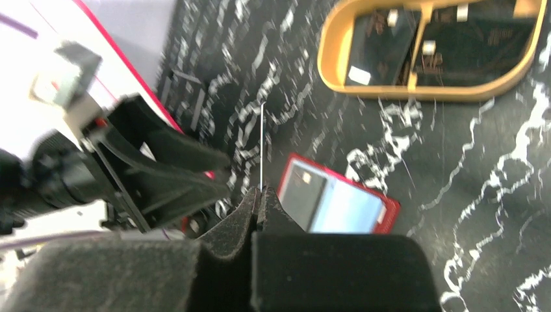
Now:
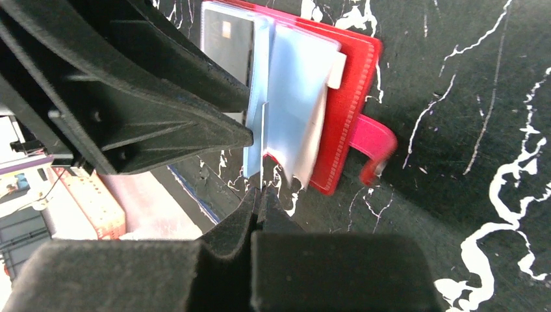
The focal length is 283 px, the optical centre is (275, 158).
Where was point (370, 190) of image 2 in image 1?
hidden
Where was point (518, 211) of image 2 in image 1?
[458, 285]
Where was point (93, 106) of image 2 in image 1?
moved
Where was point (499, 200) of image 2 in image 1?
[449, 279]
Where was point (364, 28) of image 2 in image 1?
[381, 188]
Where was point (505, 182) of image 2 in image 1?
[450, 270]
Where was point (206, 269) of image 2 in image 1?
on the gripper
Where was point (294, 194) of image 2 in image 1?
hidden
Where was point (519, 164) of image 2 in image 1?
[455, 260]
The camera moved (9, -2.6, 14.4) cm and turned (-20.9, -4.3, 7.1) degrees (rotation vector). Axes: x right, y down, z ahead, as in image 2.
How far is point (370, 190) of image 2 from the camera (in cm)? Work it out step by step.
Match in image 1: hidden, so can't triangulate
Depth ≈ 17.8 cm
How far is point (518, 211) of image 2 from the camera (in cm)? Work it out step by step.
Match in image 1: (458, 285)
Lens distortion: small
With the camera's turn undone = (458, 285) rotated by (20.9, 4.3, -7.1) degrees = (482, 154)
Shift in y = 154 − 211 = -57 px
Pixels from centre = 154 − 158 = -4 px
Depth = (focal length × move down − pixels from centre × move ahead) ÷ shift = (283 × (-2.6) − (-4) × 14.4) ÷ (-57) = (-735.8 − (-57.6)) ÷ (-57) = -678.2 ÷ (-57) = 11.9 cm
